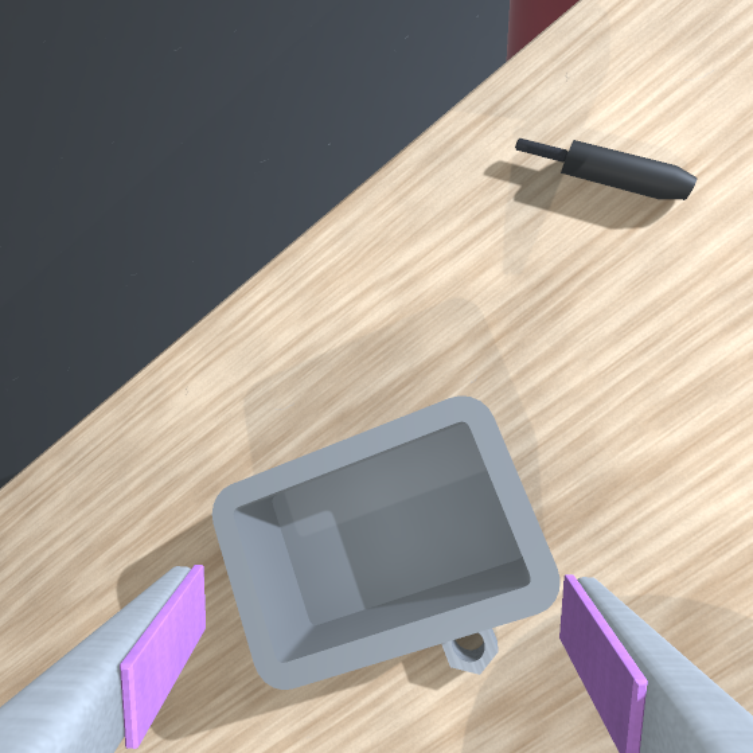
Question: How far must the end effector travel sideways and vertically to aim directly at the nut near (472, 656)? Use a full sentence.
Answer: The end effector points straight at the nut near (472, 656) after shifting 2.9 centimetres right and 5.9 centimetres down.

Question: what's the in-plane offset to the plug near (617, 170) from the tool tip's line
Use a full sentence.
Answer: Before approaching the plug near (617, 170), the arm must first move 7.6 centimetres right and 9.6 centimetres up.

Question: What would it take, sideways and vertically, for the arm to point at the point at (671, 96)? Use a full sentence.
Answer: Pointing the fingers straight at the point at (671, 96) calls for a shift of 9.8 centimetres right and 12.4 centimetres up.

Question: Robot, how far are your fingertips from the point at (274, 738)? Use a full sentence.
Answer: The gap from the gripper tips to the point at (274, 738) is around 12.7 centimetres.

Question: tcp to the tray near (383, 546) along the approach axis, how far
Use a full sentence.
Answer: Along the gripper's pointing direction, the tray near (383, 546) lies ahead of the fingertips by 7.6 centimetres.

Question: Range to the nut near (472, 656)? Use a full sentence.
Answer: The range from the camera to the nut near (472, 656) is 15.2 centimetres.

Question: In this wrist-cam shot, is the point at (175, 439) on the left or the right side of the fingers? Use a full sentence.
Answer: In the photo, the point at (175, 439) is found to the left of the gripper.

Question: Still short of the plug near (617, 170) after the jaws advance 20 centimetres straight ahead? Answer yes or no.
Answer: no

